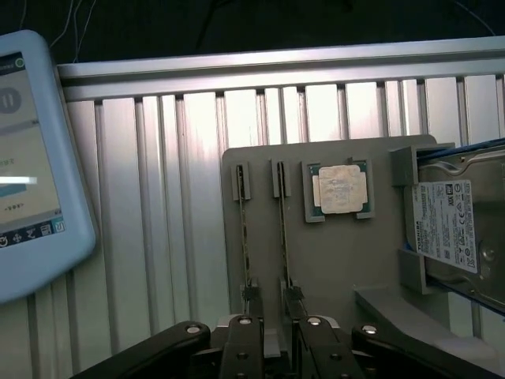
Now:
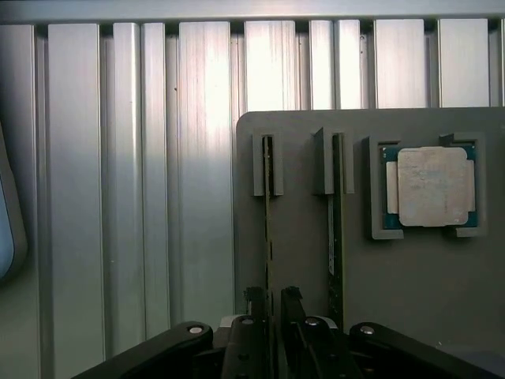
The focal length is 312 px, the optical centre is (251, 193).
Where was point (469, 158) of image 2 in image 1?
[362, 171]
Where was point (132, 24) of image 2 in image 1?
[155, 97]
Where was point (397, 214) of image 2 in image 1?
[320, 206]
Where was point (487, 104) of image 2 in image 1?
[377, 134]
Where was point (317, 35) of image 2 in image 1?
[270, 96]
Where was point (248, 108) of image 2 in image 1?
[229, 143]
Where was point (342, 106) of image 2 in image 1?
[288, 139]
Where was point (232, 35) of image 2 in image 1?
[217, 98]
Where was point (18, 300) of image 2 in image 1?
[93, 270]
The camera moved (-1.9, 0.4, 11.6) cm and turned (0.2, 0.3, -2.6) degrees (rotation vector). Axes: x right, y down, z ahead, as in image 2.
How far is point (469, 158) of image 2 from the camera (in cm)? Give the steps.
Match in image 1: (362, 171)
Lens distortion: small
Without the rotation = (362, 171) rotated by (-0.2, -0.3, 2.6) degrees = (361, 177)
Parallax in x = 361 − 469 = -108 px
Pixels from centre = 361 − 251 = 110 px
Depth = (focal length × move right − pixels from centre × move ahead) ÷ parallax = (312 × (-1.9) − 110 × 11.6) ÷ (-108) = (-592.8 − 1276) ÷ (-108) = -1868.8 ÷ (-108) = 17.3 cm
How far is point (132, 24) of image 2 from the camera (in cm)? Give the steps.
Match in image 1: (155, 97)
Lens distortion: small
Without the rotation = (155, 97) rotated by (-0.2, -0.3, 2.6) degrees = (158, 94)
Parallax in y = 94 − 24 = 70 px
Pixels from centre = 94 − 193 = -99 px
Depth = (focal length × move down − pixels from centre × move ahead) ÷ parallax = (312 × 0.4 − (-99) × 11.6) ÷ 70 = (124.8 − (-1148.4)) ÷ 70 = 1273.2 ÷ 70 = 18.2 cm
